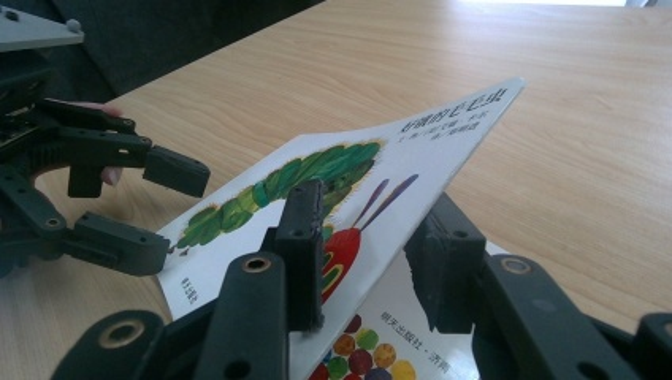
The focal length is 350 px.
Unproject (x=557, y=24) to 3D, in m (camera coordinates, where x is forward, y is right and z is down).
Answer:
(0.366, 0.237, -0.177)

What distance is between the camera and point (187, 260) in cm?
19.3

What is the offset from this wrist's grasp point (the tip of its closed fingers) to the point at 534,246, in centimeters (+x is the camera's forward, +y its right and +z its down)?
(6.2, 9.3, 2.2)

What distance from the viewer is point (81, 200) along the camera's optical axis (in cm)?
28.2

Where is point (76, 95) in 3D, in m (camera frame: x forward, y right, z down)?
(0.956, -0.724, -0.263)

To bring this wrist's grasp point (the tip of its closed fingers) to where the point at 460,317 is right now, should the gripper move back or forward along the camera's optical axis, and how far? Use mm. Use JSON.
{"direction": "back", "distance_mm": 35}

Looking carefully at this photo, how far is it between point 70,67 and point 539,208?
1.156 meters

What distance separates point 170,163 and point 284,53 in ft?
0.926

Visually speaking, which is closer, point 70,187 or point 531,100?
point 70,187

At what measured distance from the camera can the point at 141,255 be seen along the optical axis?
0.162 meters

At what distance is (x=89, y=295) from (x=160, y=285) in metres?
0.047

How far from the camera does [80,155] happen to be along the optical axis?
0.202 m

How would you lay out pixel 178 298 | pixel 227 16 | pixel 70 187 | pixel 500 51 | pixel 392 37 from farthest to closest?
pixel 227 16 > pixel 392 37 > pixel 500 51 > pixel 70 187 > pixel 178 298

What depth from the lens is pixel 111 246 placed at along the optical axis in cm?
15.9

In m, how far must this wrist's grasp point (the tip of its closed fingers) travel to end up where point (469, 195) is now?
0.120

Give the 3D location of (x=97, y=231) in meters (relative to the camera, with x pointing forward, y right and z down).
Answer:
(0.156, -0.108, 0.019)

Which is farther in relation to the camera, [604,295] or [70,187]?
[70,187]

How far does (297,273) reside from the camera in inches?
2.91

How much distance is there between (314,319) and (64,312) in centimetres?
20.1

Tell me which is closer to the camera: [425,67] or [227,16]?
[425,67]

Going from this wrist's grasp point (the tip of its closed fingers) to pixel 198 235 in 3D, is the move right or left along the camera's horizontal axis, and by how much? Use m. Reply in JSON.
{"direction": "left", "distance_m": 0.092}

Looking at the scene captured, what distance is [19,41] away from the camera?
154 mm

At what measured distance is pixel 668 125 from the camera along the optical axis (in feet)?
0.729

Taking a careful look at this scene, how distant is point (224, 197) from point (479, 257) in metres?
0.200

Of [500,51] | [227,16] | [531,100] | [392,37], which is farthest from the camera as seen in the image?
[227,16]

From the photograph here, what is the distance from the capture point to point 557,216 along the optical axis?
18.6cm
